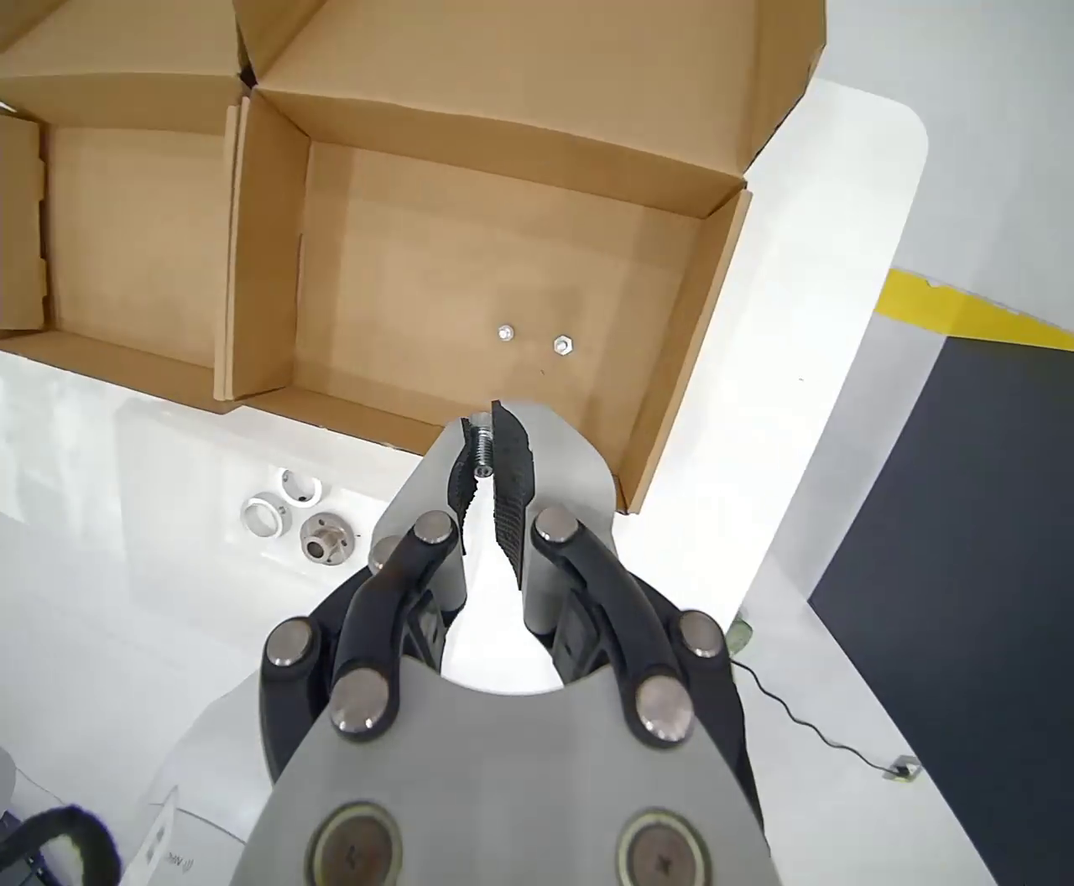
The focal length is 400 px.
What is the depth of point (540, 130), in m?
0.224
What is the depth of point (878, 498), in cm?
93.7
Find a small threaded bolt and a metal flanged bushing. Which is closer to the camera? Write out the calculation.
Small threaded bolt: pixel (480, 449), depth: about 12.7 cm
Metal flanged bushing: pixel (323, 537), depth: about 38.1 cm
Compare the depths: 12.7 < 38.1
Closer: small threaded bolt
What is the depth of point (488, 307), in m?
0.317
